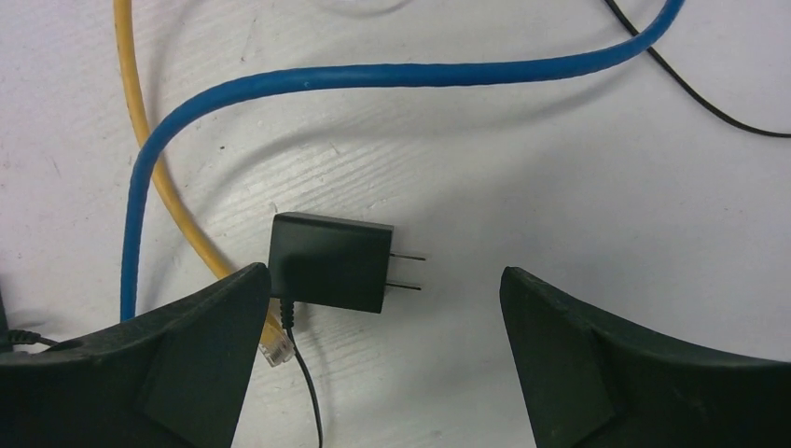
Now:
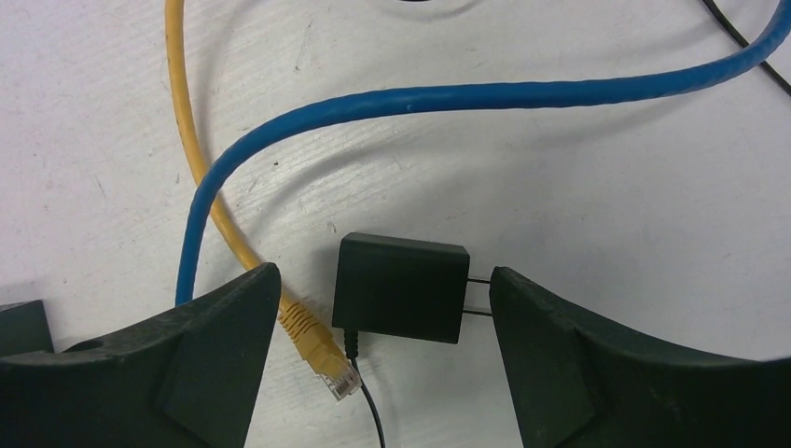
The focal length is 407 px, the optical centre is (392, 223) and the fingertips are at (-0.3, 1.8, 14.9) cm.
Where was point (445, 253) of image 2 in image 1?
[370, 229]
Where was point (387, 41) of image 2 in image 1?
[325, 36]
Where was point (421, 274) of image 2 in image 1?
[347, 248]
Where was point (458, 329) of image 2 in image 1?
[381, 300]
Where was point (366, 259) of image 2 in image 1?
[298, 233]
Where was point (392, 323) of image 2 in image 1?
[323, 294]
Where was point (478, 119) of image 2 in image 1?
[408, 108]
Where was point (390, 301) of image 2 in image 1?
[319, 273]
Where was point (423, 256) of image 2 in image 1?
[349, 231]
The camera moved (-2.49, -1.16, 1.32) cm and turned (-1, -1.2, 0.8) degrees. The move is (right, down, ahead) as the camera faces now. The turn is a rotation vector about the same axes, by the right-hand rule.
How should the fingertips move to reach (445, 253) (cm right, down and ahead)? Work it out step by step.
Same point in image 1: (370, 229)
Lens distortion: small
Corrected for the turn = (370, 229) rotated by (1, 1.2, -0.8) degrees = (379, 222)
Shift in x = 379 − 445 = -66 px
Pixels from centre = 379 − 392 = -13 px
Depth = (focal length × move right − pixels from centre × move ahead) / shift = (407 × (-2.49) − (-13) × 1.32) / (-66) = (-1013.43 − (-17.16)) / (-66) = -996.27 / (-66) = 15.1 cm
Right of the camera = (x − centre x) × depth / focal length = (445 − 392) × 15.1 / 407 = 2.0 cm
Down from the camera = (y − centre y) × depth / focal length = (253 − 223) × 15.1 / 407 = 1.1 cm
Offset = (right, down, depth) − fingertips = (2.0, 1.1, 15.1) − (-0.3, 1.8, 14.9) = (2.3, -0.7, 0.2) cm
Between the fingers? maybe
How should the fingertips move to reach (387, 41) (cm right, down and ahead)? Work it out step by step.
Same point in image 1: (325, 36)
Lens distortion: small
Corrected for the turn = (325, 36) rotated by (1, 1.2, -0.8) degrees = (331, 29)
Shift in x = 331 − 387 = -56 px
Pixels from centre = 331 − 392 = -61 px
Depth = (focal length × move right − pixels from centre × move ahead) / shift = (407 × (-2.49) − (-61) × 1.32) / (-56) = (-1013.43 − (-80.52)) / (-56) = -932.91 / (-56) = 16.7 cm
Right of the camera = (x − centre x) × depth / focal length = (387 − 392) × 16.7 / 407 = -0.2 cm
Down from the camera = (y − centre y) × depth / focal length = (41 − 223) × 16.7 / 407 = -7.5 cm
Offset = (right, down, depth) − fingertips = (-0.2, -7.5, 16.7) − (-0.3, 1.8, 14.9) = (0.1, -9.3, 1.8) cm
Between the fingers? no
